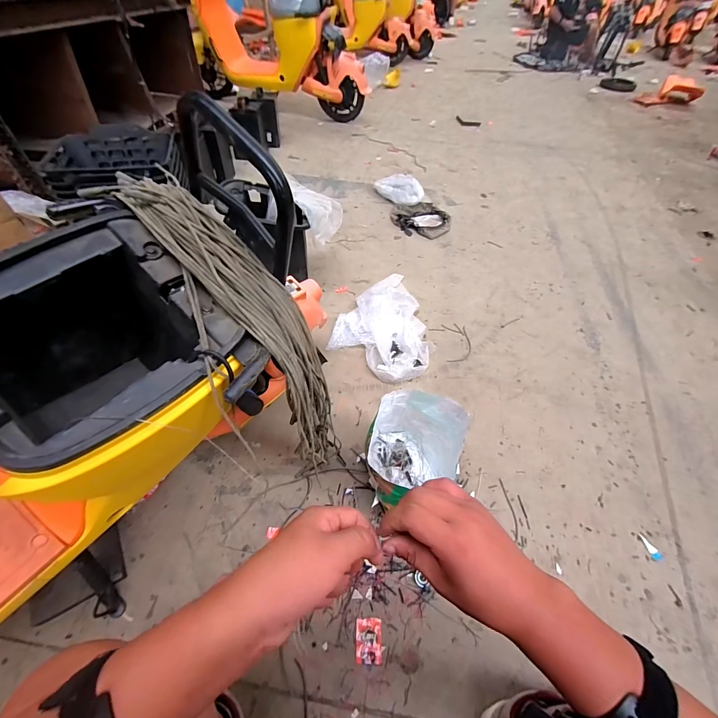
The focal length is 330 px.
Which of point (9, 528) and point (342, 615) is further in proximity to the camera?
point (342, 615)

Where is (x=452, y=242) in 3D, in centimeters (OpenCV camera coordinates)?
(44.8, -55.8, 160.7)

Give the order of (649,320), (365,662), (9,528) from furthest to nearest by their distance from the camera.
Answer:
(649,320) → (365,662) → (9,528)

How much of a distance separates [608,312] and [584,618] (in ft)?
4.77

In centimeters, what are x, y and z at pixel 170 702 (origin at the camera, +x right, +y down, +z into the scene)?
(-11.2, 20.4, 19.8)

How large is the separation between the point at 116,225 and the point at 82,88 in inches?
63.07

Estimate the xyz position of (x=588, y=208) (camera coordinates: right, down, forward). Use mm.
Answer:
(1294, -849, 1883)

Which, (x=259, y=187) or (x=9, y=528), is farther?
(x=259, y=187)

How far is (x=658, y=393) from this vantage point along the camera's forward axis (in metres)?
1.11

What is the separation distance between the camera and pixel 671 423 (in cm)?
105.1

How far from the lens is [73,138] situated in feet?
3.39

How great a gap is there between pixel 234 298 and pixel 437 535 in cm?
34.4

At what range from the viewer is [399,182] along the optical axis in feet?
5.99

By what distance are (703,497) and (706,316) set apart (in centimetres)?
91.1

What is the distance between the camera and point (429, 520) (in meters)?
0.26

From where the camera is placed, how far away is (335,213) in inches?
46.74

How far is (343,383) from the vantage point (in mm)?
1059

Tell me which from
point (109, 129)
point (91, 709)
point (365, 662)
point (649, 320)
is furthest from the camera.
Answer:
point (649, 320)

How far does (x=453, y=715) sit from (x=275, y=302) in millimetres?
799

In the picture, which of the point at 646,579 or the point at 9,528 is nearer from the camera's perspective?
the point at 9,528

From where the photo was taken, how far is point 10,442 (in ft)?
1.05

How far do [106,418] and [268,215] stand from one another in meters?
0.96

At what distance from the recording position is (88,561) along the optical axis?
65.1 centimetres
